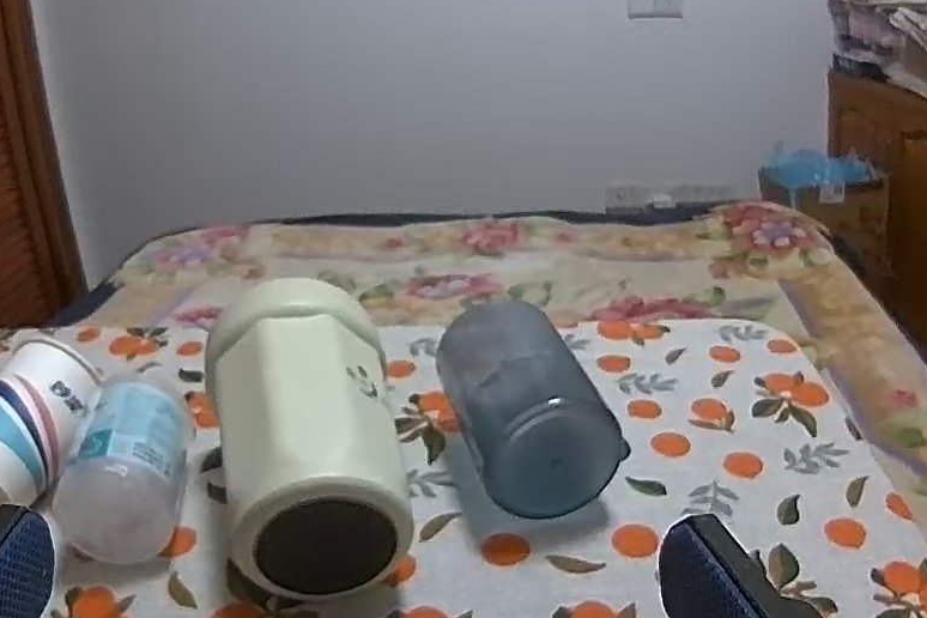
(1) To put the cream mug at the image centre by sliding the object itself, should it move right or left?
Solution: right
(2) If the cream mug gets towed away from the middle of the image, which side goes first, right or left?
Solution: left
